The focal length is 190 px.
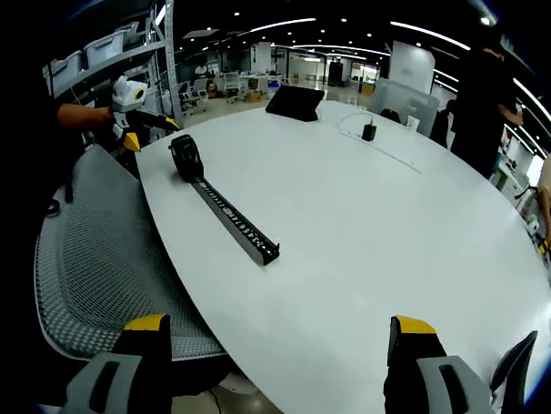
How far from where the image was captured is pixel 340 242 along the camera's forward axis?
249 millimetres

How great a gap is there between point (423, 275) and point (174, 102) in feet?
3.93

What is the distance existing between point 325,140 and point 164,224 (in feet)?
1.51

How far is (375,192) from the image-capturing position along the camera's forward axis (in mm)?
338

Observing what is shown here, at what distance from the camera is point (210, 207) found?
29.7 centimetres

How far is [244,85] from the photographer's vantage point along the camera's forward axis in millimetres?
3422

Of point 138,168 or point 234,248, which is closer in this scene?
point 234,248

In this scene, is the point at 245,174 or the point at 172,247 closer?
the point at 172,247

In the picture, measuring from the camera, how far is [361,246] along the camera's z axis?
0.798ft

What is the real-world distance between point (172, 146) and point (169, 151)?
16.7cm

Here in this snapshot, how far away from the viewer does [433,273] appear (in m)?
0.20

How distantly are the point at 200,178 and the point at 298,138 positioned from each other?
0.982ft

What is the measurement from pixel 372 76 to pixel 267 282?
20.416 feet

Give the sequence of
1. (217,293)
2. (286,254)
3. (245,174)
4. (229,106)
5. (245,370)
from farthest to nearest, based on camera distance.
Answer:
(229,106) > (245,174) > (286,254) > (217,293) > (245,370)

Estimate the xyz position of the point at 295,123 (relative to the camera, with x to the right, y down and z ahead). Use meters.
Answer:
(0.069, -0.293, 0.626)

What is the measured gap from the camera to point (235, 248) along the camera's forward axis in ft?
0.78

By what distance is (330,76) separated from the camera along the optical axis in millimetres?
4686

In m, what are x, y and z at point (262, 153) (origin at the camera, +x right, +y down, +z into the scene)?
(-0.031, -0.125, 0.437)

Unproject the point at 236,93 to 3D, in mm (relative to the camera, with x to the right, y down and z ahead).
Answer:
(-812, -2390, 3475)

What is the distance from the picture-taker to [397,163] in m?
0.45

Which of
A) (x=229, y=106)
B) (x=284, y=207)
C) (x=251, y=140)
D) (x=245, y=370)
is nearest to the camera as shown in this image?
(x=245, y=370)

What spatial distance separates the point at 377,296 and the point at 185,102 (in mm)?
3712

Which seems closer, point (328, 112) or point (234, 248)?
point (234, 248)
